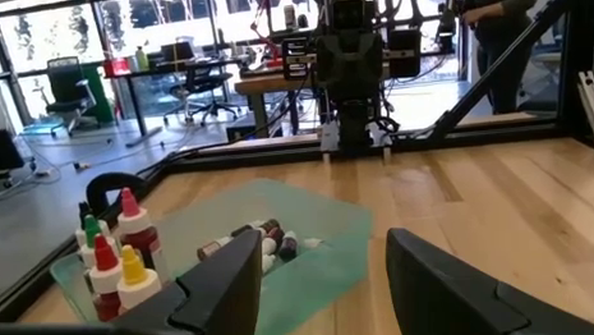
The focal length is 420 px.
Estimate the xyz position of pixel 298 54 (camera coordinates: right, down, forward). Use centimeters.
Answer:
(0.2, -15.8, 58.4)

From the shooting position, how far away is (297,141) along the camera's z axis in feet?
2.78

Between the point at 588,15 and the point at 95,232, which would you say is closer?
the point at 95,232

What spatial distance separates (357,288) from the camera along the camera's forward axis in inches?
15.31

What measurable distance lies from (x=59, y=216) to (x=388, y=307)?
322.5 cm

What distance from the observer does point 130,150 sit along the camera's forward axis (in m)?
4.05

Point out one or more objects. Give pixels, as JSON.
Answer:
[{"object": "person", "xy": [506, 8]}]

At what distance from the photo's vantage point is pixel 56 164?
403.5 centimetres

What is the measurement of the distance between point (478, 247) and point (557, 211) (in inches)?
4.98

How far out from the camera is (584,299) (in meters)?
0.34

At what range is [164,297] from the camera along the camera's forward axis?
6.8cm

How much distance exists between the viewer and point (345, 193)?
603 mm

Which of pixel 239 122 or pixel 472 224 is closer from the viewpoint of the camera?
pixel 472 224

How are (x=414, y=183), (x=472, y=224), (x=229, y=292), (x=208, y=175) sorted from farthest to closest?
(x=208, y=175), (x=414, y=183), (x=472, y=224), (x=229, y=292)

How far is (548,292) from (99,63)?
4.89m

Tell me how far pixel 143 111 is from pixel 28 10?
1550 mm

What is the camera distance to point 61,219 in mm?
2963

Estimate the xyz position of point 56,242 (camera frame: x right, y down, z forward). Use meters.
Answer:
(-1.540, 0.479, 2.595)
